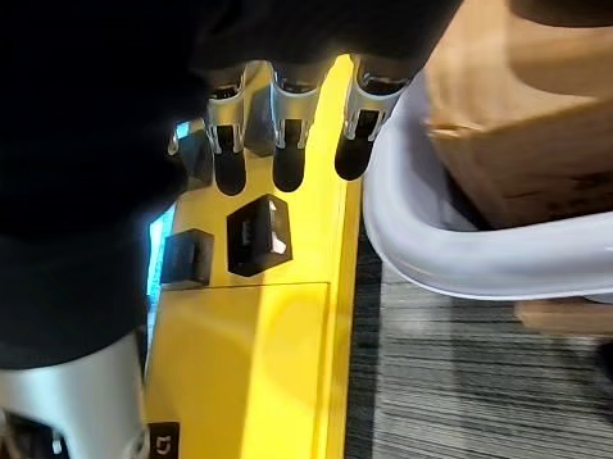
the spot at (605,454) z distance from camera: 511 mm
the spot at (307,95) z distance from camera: 142 mm
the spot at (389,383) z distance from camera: 661 mm
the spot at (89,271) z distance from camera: 66 mm
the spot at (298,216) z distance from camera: 687 mm
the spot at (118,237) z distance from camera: 67 mm
